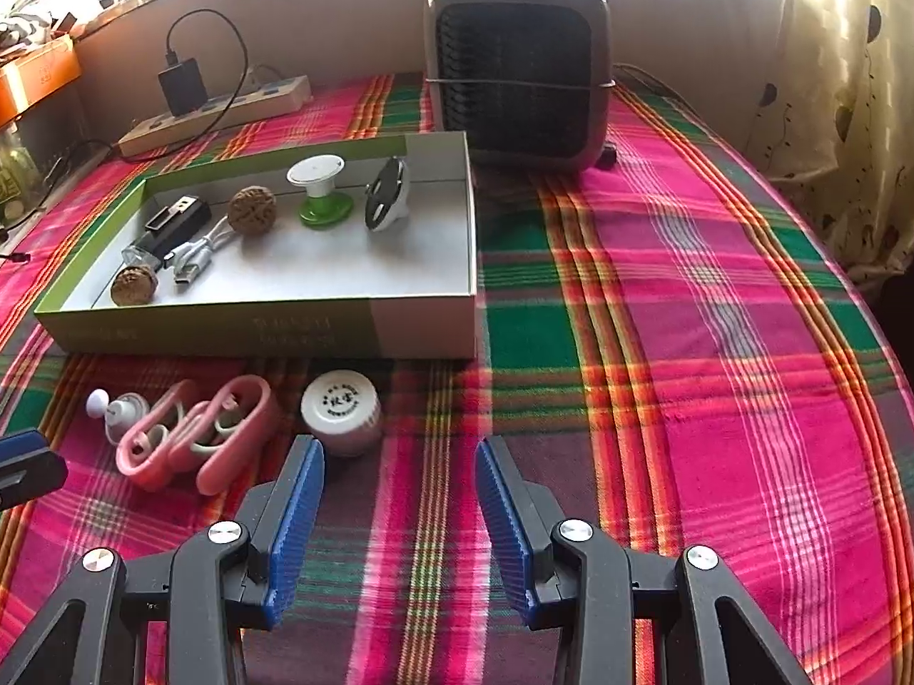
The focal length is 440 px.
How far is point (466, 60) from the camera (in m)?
0.22
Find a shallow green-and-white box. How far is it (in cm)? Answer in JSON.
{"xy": [256, 332], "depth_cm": 17.4}
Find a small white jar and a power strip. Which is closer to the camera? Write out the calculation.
Small white jar: at (342, 411), depth ≈ 14.5 cm
Power strip: at (210, 110), depth ≈ 43.1 cm
Depths: 14.5 < 43.1
Answer: small white jar
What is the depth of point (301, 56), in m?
0.48
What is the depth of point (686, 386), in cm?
14.8
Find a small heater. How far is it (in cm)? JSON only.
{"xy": [516, 72], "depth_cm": 21.7}
